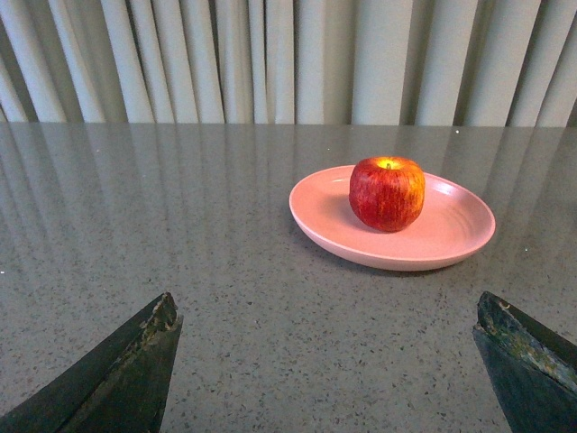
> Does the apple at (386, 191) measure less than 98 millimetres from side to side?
yep
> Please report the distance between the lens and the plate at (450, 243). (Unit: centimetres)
around 33.1 centimetres
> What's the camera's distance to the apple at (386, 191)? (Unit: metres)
around 0.314 metres
